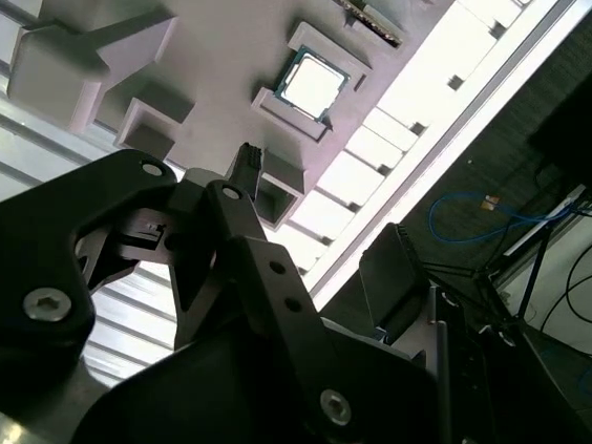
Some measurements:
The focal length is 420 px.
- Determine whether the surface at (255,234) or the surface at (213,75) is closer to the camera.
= surface at (255,234)
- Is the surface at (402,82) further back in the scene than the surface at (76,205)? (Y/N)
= Y
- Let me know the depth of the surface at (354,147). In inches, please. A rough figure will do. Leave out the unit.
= 13
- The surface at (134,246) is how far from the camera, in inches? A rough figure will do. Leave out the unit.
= 4
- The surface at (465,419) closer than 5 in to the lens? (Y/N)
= Y
